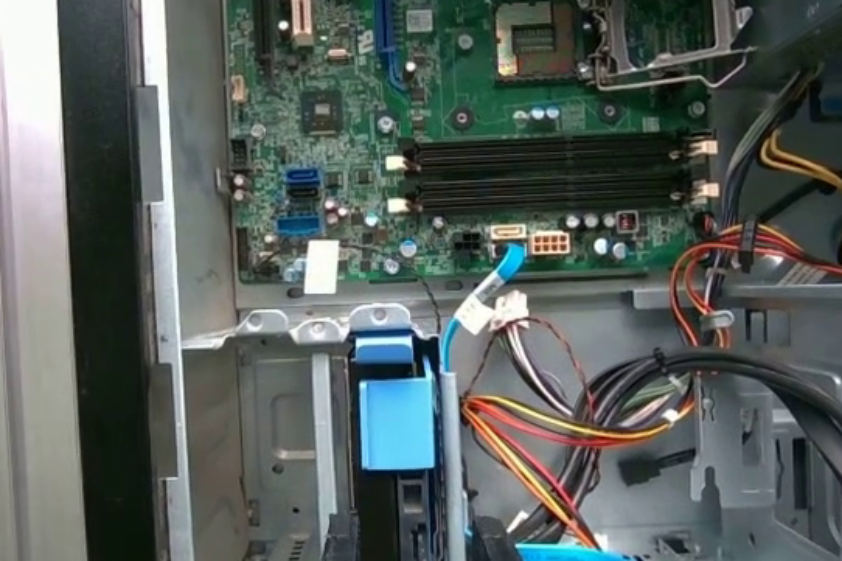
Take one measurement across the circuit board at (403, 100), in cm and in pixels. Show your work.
Physical size ≈ 24.2 cm
Endpoints: (230, 104), (705, 95)
Size in the image = √((705 − 230)² + (104 − 95)²) = 475 px
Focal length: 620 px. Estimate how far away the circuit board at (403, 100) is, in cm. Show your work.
Distance = focal length × physical size / size in the image = 620 × 24.2 / 475 = 31.6 cm
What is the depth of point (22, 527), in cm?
34.4
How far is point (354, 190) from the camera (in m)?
0.32
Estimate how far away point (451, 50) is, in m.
0.31
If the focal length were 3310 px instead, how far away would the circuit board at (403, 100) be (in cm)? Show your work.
Distance = focal length × physical size / size in the image = 3310 × 24.2 / 475 = 168.6 cm
